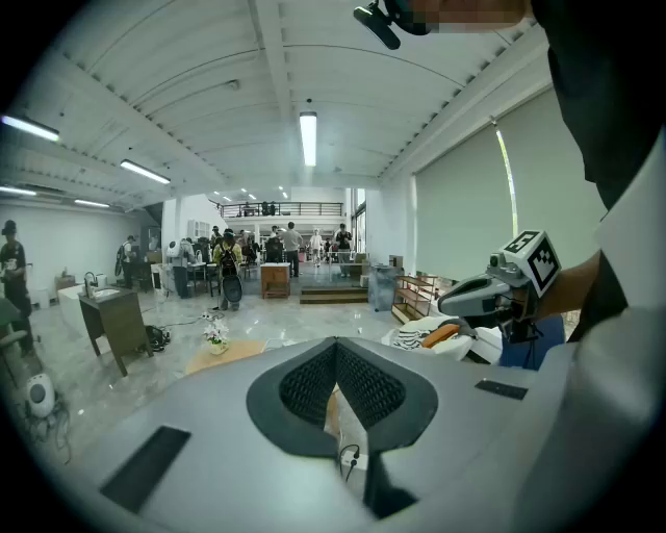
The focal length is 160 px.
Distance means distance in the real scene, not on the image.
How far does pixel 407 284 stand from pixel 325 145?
2.896 meters

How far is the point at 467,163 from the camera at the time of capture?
1.427 metres

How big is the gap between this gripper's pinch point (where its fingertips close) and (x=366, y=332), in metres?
2.241

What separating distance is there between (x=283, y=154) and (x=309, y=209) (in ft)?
9.022

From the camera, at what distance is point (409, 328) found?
171.6 cm

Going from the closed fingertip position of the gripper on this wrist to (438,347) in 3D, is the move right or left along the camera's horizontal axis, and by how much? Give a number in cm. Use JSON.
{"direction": "right", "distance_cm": 85.3}

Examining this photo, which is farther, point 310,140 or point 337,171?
point 337,171

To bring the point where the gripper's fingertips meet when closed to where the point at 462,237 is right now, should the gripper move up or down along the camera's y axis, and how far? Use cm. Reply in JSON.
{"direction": "up", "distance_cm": 38.1}

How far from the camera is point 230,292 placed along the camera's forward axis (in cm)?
257.7

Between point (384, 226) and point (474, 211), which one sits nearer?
point (474, 211)

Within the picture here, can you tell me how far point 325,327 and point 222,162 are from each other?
3655mm

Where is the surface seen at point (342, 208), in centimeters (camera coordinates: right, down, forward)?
(28.4, -188.5, 530.1)

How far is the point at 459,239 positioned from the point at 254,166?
12.912 feet

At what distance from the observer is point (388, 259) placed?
139.95 inches

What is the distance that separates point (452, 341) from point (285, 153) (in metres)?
3.599

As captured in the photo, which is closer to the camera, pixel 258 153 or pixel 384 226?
pixel 258 153

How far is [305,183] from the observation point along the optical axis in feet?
11.558

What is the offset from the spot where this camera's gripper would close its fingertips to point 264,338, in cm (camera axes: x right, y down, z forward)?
(-92.1, 94.3, 173.2)

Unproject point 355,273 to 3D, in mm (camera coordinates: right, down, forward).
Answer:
(625, 317, 4716)

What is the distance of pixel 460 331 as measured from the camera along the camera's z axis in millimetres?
1130

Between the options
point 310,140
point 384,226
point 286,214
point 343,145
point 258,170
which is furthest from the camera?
point 286,214

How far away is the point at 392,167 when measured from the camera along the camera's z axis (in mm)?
2907

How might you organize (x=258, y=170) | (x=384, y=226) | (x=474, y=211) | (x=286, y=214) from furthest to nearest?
1. (x=286, y=214)
2. (x=384, y=226)
3. (x=258, y=170)
4. (x=474, y=211)

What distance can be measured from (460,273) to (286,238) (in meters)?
4.090

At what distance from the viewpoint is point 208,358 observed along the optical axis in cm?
76.9

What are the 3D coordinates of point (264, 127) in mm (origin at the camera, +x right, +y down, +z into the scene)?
(-1007, -1954, 1740)

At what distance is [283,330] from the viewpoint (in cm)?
209.7
